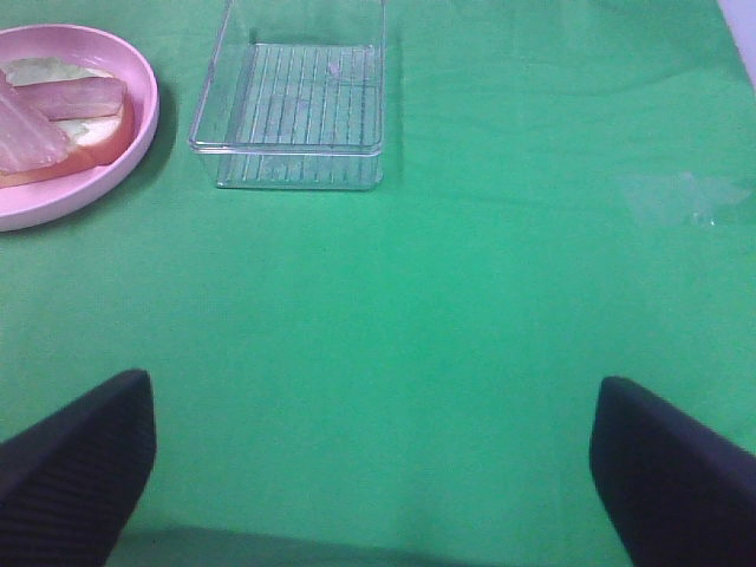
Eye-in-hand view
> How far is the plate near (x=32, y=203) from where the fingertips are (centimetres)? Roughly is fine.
Something like 39 cm.
